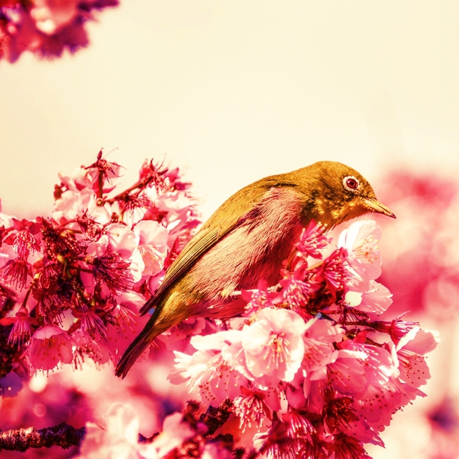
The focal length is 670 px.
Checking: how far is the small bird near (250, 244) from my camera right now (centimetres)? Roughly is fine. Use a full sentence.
The depth of the small bird near (250, 244) is 26 centimetres.
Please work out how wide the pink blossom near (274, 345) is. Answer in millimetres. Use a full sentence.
The span of the pink blossom near (274, 345) from edge to edge is 23 millimetres.
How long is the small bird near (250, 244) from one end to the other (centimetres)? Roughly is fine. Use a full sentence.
The object referred to as the small bird near (250, 244) is roughly 12 centimetres long.
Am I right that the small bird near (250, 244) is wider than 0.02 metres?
yes
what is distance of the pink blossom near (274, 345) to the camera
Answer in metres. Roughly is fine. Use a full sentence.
The range from the camera to the pink blossom near (274, 345) is 0.20 metres.
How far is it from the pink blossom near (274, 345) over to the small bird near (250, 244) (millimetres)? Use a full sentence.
The Euclidean distance from the pink blossom near (274, 345) to the small bird near (250, 244) measures 62 millimetres.
